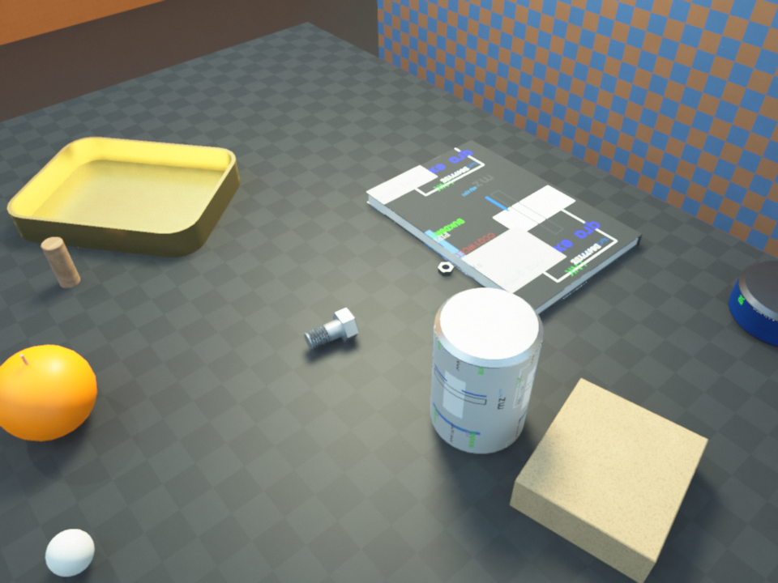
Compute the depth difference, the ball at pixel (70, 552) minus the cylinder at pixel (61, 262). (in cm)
-20

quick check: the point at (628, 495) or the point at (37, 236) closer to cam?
point at (628, 495)

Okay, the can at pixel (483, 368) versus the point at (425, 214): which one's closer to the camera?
can at pixel (483, 368)

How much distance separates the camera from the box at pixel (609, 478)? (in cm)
44

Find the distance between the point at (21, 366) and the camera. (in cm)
48

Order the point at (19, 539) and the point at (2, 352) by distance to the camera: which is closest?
point at (19, 539)

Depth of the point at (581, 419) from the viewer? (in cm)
48

